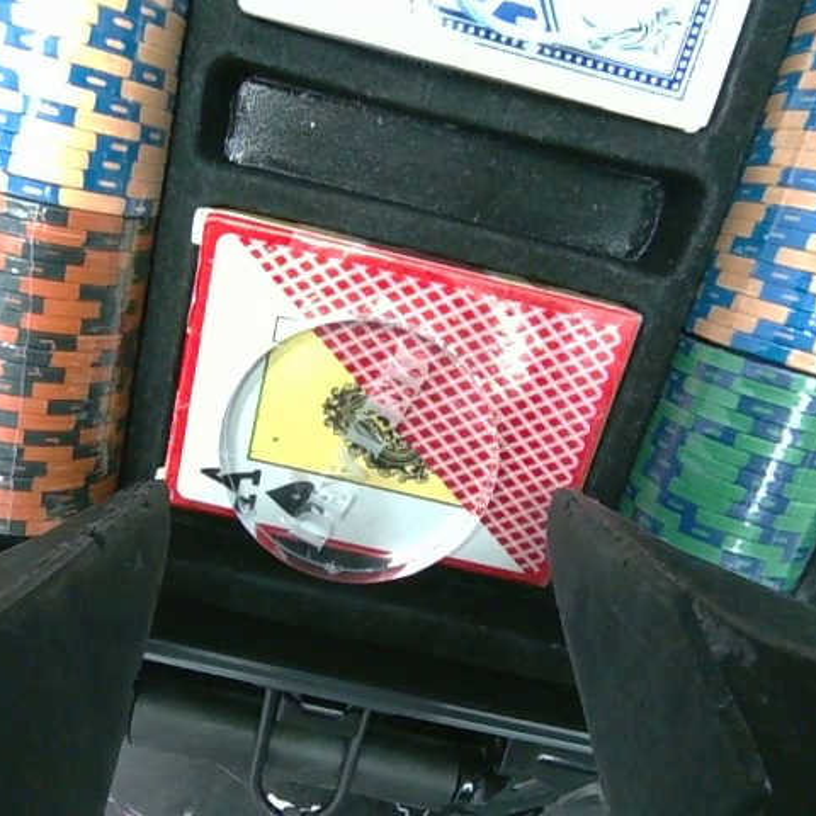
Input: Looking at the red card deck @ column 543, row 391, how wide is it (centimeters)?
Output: Just about 8.9 cm.
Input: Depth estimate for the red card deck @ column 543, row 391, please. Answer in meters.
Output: Roughly 0.154 m from the viewpoint.
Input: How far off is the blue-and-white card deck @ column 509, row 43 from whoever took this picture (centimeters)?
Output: The depth is 13.5 cm.
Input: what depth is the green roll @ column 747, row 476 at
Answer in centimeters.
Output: Approximately 13.9 cm.
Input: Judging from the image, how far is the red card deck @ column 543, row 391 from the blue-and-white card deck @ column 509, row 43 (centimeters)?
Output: It comes to 6.8 cm.
